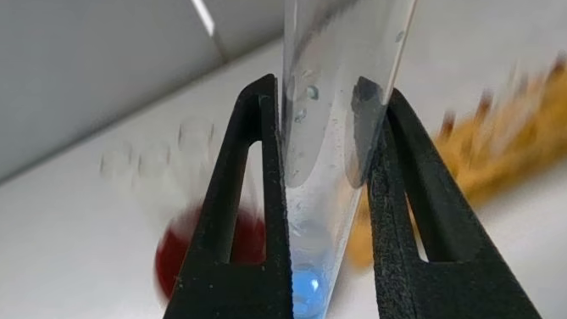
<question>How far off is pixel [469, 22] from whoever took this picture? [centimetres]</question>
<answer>The depth is 48.5 cm.</answer>
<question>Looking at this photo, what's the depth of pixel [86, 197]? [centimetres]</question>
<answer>About 49.5 cm from the camera.</answer>
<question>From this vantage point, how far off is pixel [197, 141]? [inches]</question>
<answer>It's 19.4 in away.</answer>
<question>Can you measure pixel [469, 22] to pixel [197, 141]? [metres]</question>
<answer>They're about 0.267 m apart.</answer>
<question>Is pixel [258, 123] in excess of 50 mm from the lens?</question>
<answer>yep</answer>
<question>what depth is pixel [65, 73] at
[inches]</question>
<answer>Somewhere near 17.3 in.</answer>
